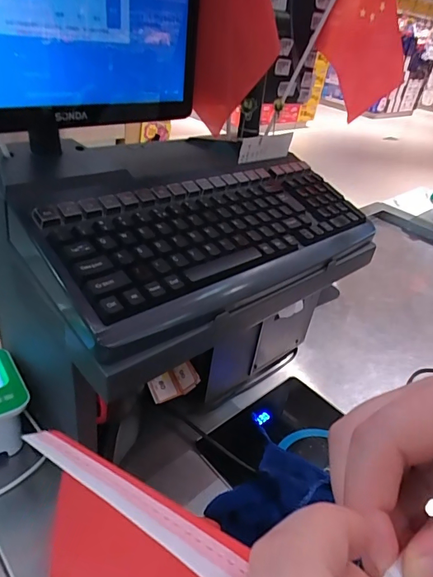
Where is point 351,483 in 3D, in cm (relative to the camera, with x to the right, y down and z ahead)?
(4.4, 6.3, 13.2)

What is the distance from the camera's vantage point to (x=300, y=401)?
585mm

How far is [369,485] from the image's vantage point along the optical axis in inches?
5.08

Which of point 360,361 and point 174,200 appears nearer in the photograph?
point 174,200

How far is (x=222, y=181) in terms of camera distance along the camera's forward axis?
45.3 cm

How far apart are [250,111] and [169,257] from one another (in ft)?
0.820

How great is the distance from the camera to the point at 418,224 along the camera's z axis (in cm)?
114.2

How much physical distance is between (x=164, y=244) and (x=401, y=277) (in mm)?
767

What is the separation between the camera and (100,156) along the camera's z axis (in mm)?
423

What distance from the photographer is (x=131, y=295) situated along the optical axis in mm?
306

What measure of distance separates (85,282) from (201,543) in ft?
0.724

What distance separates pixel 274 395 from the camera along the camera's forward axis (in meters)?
0.584

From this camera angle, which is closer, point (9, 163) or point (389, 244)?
point (9, 163)

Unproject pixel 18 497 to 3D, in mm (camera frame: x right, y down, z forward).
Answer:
(-208, 219, 428)

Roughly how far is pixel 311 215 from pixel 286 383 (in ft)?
0.850

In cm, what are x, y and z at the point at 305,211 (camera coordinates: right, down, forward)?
(10.3, -9.0, 47.6)

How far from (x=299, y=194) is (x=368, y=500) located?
415 millimetres

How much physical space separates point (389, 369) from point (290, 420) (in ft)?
0.718

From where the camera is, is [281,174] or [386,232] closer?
[281,174]

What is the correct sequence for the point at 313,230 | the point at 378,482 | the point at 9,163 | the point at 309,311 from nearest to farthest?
the point at 378,482 → the point at 9,163 → the point at 313,230 → the point at 309,311

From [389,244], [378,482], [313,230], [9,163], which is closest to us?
[378,482]

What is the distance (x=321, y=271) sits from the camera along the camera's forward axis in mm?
451

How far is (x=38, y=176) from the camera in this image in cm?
37.4
